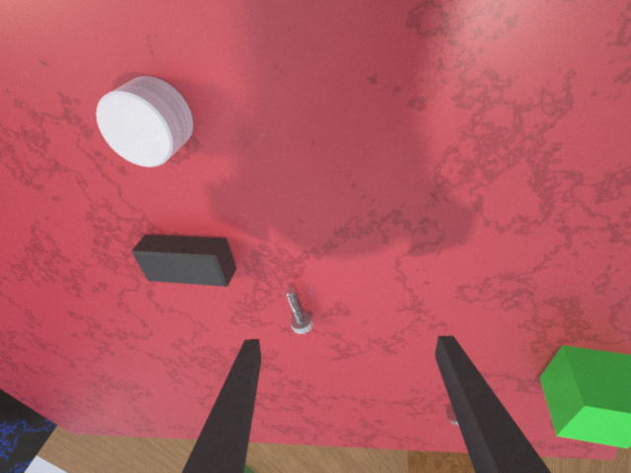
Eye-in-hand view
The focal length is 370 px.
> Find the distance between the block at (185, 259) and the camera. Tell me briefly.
The z-distance from the camera to the block at (185, 259) is 8.1 inches.
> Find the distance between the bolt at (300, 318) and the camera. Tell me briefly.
The z-distance from the camera to the bolt at (300, 318) is 9.2 inches.
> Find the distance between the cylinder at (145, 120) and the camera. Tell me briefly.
The z-distance from the camera to the cylinder at (145, 120) is 5.9 inches.
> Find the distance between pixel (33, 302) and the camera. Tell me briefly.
The z-distance from the camera to pixel (33, 302) is 12.1 inches.
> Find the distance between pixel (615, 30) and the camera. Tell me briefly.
The z-distance from the camera to pixel (615, 30) is 4.7 inches.
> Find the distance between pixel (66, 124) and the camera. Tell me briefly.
The z-distance from the camera to pixel (66, 124) is 7.3 inches.
